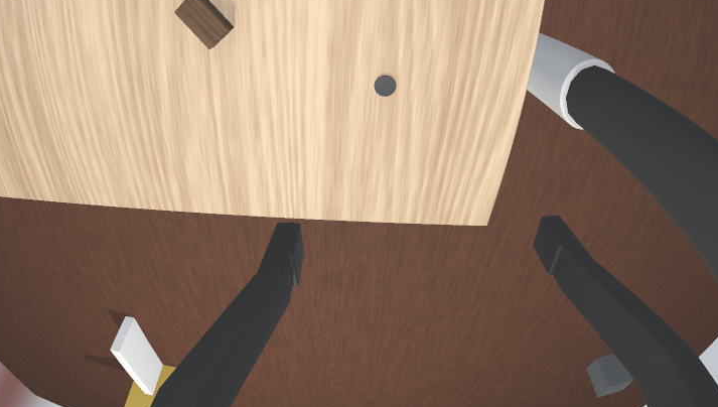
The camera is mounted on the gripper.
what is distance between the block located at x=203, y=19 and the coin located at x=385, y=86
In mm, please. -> 201 mm
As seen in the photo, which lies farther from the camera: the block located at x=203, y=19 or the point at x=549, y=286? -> The point at x=549, y=286
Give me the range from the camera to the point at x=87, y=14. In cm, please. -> 29.7 cm
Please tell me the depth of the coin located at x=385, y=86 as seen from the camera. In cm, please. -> 37.0 cm
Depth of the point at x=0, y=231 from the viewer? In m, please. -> 1.430 m
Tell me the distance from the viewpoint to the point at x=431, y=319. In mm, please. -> 1784 mm
